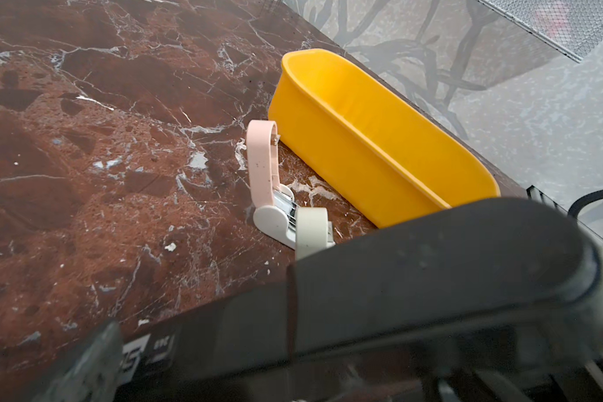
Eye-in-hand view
**Question:** Does the gripper overshoot the yellow tray seen at (384, 156) with its fingertips when it advances 200 mm in its pointing direction?
**Answer:** yes

**Question:** Is the pink stapler seen at (299, 219) more than 30 mm from where the gripper's forward line would pass?
**Answer:** no

**Question:** After the gripper moves 80 mm in its pointing direction, are the fingertips beyond the point level with the pink stapler seen at (299, 219)?
**Answer:** yes

**Question:** To reach the yellow tray seen at (384, 156), which vertical direction in the picture must the pink stapler seen at (299, 219) travel?
**Answer:** up

**Question:** Gripper needs to line up with the yellow tray seen at (384, 156). Right or left?
**Answer:** right

